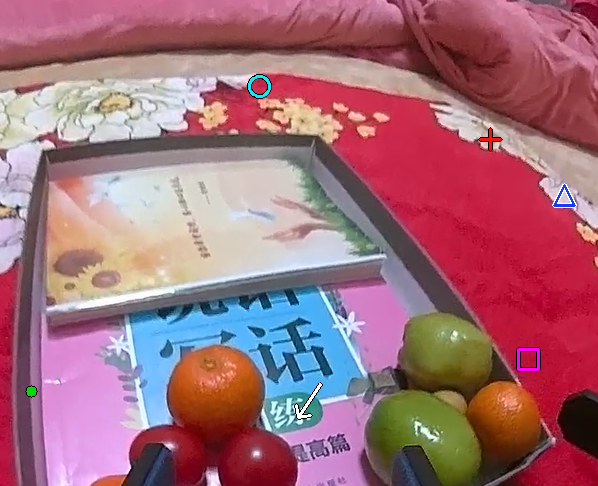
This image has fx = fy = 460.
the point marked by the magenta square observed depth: 26 cm
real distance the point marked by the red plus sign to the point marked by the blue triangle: 11 cm
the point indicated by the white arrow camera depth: 20 cm
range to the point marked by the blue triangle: 44 cm
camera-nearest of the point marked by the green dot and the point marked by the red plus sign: The point marked by the green dot
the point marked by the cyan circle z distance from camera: 50 cm
